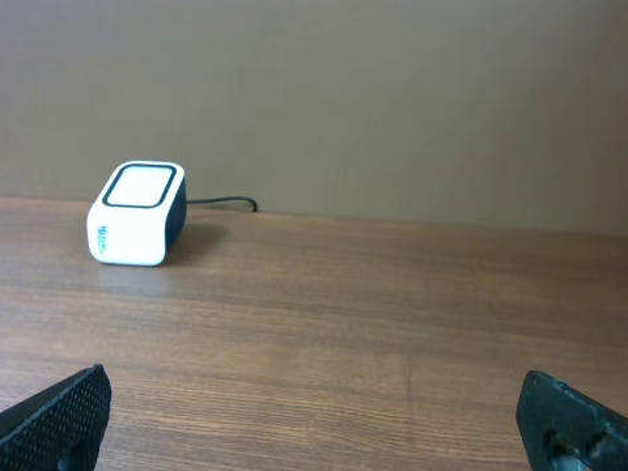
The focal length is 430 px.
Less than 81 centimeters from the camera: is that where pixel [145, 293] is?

Yes

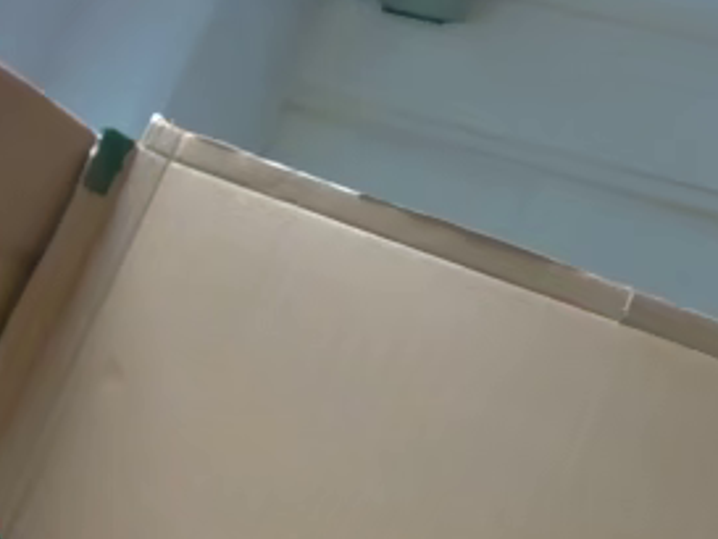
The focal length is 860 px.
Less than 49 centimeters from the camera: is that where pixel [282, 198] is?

No

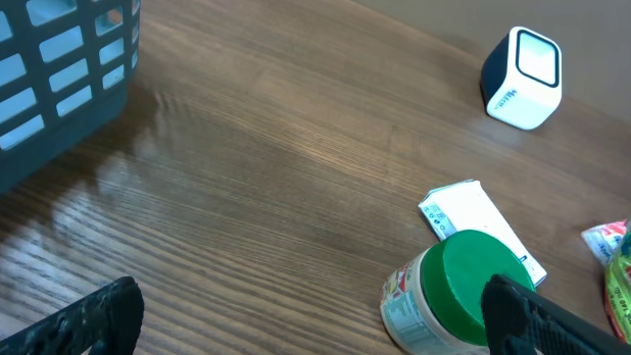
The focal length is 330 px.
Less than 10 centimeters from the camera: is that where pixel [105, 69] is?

No

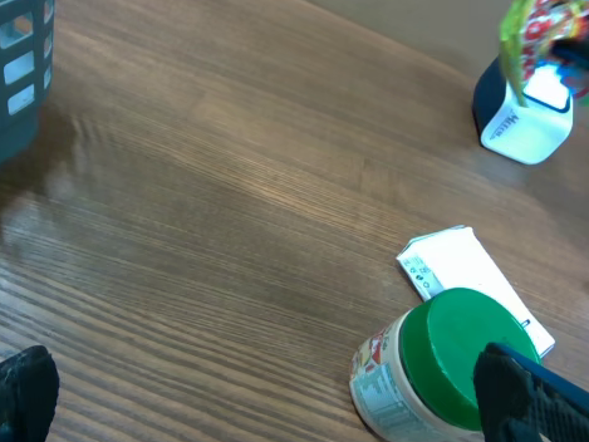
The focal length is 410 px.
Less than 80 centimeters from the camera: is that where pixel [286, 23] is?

Yes

